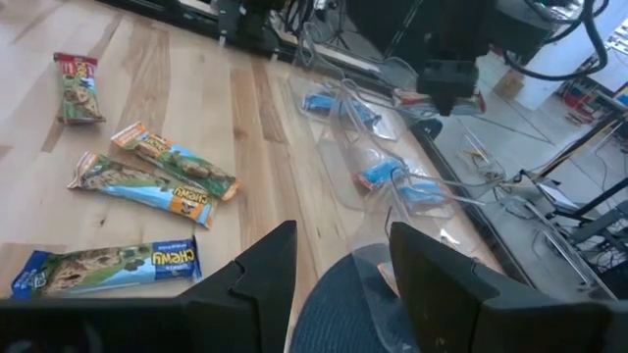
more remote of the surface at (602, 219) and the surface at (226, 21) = the surface at (602, 219)
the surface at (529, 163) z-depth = 11 feet
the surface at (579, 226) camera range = 9 feet
